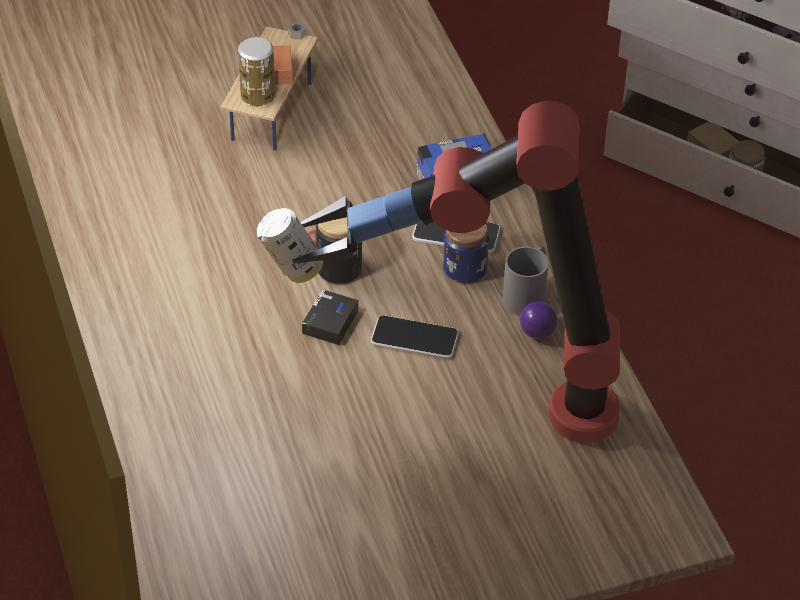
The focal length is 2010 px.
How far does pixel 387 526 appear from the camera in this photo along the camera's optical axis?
327.5cm

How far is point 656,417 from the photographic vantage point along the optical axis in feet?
11.301

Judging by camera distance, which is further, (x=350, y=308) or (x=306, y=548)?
(x=350, y=308)

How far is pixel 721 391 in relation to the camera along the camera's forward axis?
184.94 inches

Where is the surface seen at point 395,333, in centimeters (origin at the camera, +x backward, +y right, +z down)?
(-355.8, -0.8, 5.9)

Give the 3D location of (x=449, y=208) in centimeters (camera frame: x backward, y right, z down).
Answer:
(-308.4, 7.6, -14.0)

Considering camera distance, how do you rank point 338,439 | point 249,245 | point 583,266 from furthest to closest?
point 249,245 → point 338,439 → point 583,266

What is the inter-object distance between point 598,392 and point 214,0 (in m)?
1.368

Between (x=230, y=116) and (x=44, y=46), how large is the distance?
490 mm

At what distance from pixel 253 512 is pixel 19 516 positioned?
1.277 meters

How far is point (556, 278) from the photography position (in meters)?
3.176

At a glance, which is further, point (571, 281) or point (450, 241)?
point (450, 241)

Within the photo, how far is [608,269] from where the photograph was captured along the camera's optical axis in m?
4.967

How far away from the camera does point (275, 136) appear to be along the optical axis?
387.1 centimetres

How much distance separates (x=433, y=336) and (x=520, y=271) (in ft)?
0.680

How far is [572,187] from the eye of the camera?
9.940 ft

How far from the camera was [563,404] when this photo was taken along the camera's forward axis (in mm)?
3415
